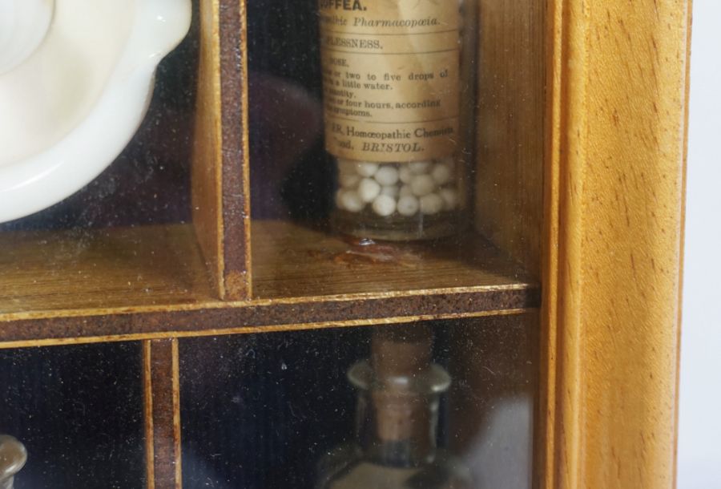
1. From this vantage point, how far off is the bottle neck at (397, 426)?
33.9 cm
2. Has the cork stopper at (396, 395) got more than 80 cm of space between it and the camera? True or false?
false
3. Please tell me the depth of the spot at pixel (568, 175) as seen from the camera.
31.9 cm
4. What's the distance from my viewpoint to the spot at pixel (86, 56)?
33.8 cm
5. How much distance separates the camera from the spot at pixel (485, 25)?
33.2 cm
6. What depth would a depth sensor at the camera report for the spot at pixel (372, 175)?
34.1 cm
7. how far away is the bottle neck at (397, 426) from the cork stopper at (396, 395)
0.6 cm
